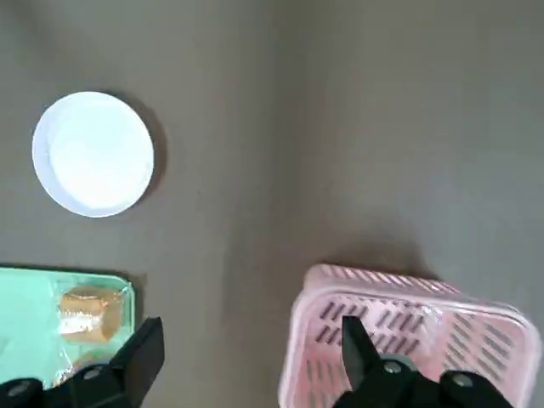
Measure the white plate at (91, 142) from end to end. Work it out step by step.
True size ≈ 18.6 cm
Opposite edges: (93, 92), (93, 217)
Size in the image = 217 - 92 = 125 px
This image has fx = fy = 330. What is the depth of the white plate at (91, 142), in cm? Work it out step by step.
Depth = focal length · true size / size in the image = 330 · 18.6 / 125 = 49.1 cm
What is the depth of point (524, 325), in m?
0.367
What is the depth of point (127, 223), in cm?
51.8
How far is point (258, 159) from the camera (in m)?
0.496
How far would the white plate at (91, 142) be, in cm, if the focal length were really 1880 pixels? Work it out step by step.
Depth = focal length · true size / size in the image = 1880 · 18.6 / 125 = 279.7 cm
